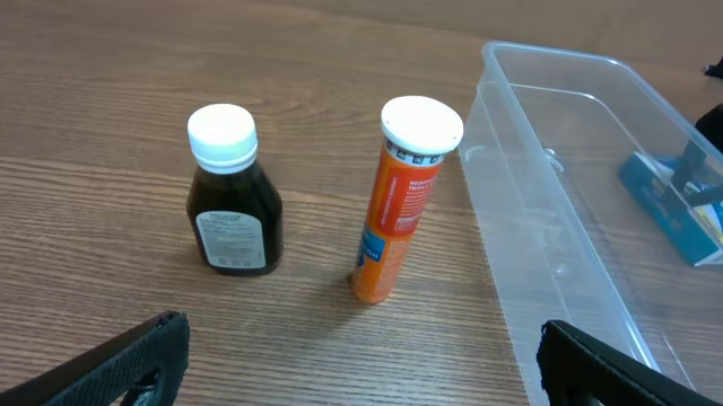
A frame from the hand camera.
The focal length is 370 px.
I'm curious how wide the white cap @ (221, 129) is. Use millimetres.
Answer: 29 mm
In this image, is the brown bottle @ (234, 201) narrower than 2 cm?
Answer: nope
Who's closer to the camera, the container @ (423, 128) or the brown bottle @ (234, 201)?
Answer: the container
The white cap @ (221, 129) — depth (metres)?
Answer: 0.165 m
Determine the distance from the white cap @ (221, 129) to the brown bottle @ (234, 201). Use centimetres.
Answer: 3.9 cm
